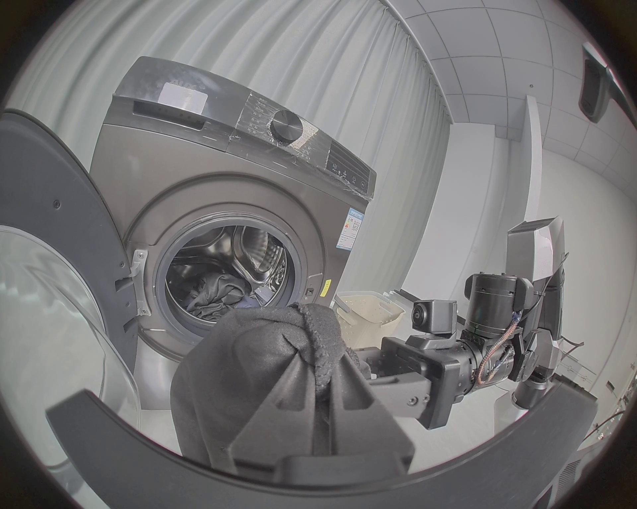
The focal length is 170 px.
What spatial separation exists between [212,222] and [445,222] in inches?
104.08

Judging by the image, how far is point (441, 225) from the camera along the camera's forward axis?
81.21 inches

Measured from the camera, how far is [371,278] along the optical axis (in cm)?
176.9

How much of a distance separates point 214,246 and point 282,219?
341 millimetres

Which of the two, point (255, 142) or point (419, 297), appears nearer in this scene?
point (255, 142)

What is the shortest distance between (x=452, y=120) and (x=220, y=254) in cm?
348.9

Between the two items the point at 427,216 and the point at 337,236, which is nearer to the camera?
the point at 337,236

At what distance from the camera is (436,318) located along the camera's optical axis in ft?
0.423

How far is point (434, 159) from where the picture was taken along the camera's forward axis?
1.794 m

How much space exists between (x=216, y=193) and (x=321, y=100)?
3.137ft

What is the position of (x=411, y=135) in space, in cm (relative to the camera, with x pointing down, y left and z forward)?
(-115.3, -90.3, 133.9)

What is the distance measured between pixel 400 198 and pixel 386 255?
2.001 feet

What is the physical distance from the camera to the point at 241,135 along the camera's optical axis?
22.9 centimetres

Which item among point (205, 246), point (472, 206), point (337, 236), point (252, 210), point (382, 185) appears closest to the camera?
point (252, 210)

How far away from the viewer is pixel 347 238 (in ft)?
1.553

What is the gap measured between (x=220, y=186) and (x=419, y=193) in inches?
83.30

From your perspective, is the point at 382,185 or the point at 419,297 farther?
the point at 419,297

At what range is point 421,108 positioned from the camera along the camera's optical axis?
132.1cm

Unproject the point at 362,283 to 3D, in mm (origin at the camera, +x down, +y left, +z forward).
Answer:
(298, -435, 1682)

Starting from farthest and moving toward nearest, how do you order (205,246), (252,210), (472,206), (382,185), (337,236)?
(472,206), (382,185), (205,246), (337,236), (252,210)

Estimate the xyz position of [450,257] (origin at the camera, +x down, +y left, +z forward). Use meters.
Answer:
(0.052, -1.784, 1.974)

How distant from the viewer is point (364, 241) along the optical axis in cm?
144.9

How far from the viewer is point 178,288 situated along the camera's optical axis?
15.90 inches
